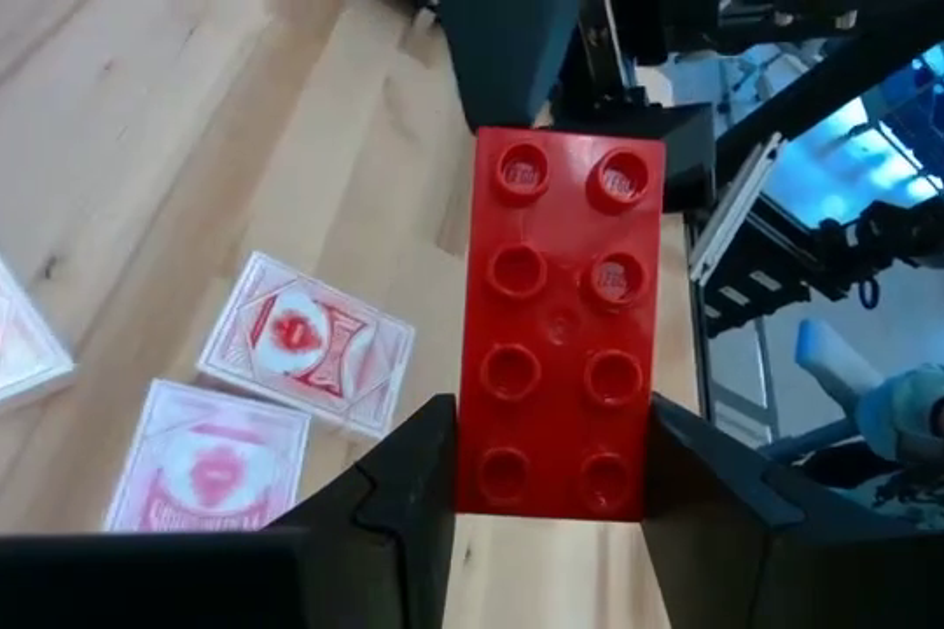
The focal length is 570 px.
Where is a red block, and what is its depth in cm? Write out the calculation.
Location: (560, 324)
Opposite edges: (546, 516), (572, 133)
Apparent span = sqrt((572 - 546)^2 + (516 - 133)^2) = 384 px
Actual span ≈ 6.3 cm
Depth = focal length * actual span / apparent span = 570 * 6.3 / 384 = 9.4 cm
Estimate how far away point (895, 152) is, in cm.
375.0
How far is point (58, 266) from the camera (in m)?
0.24
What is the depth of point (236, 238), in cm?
29.0
